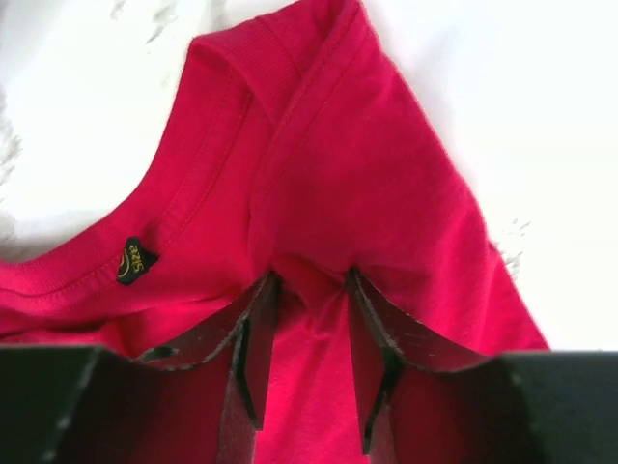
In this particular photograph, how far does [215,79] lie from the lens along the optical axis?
0.427ft

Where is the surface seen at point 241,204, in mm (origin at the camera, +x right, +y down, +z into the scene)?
(-27, -11, 143)

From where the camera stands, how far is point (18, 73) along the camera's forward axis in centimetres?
12.7

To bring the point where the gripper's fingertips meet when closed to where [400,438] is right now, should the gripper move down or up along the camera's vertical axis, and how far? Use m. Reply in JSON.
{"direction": "down", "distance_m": 0.017}

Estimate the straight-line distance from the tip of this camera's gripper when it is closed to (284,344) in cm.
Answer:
3.3

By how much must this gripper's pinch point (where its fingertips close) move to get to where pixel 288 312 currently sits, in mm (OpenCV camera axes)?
(-9, 14, 9)

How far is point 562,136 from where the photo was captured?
14.2 cm

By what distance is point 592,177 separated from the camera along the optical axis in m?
0.147

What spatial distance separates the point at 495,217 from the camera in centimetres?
15.0

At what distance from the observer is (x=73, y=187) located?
0.139 m

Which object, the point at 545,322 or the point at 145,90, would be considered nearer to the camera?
the point at 145,90

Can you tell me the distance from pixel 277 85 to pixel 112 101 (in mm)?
58

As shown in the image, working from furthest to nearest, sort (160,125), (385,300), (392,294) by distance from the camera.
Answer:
1. (392,294)
2. (160,125)
3. (385,300)

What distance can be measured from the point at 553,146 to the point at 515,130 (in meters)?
0.017

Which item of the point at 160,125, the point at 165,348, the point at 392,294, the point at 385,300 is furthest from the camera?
the point at 392,294

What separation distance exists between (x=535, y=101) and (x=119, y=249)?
0.165 m

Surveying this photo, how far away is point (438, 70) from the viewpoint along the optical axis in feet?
0.436

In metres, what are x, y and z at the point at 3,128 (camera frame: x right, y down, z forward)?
(-0.109, -0.037, 0.132)

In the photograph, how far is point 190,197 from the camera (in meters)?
0.141

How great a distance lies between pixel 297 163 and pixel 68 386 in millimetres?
112

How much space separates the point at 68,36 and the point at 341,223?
113 mm

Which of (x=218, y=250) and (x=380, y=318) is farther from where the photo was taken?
(x=218, y=250)

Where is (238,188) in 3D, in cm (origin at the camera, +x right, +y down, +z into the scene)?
(-2.8, -1.7, 14.1)

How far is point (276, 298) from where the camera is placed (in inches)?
5.40

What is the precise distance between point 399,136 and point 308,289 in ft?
0.225

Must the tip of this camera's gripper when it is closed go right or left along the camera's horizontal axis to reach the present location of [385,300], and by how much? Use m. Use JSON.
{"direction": "right", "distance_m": 0.023}
